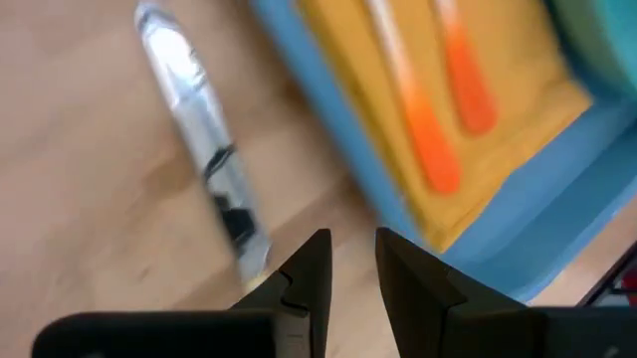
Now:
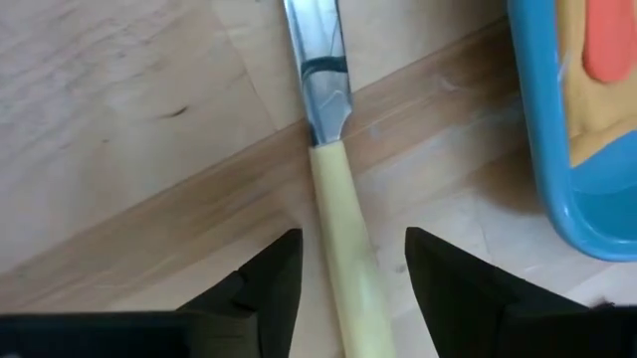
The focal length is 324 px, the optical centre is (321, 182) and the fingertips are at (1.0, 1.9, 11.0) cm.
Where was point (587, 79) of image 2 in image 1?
[429, 195]
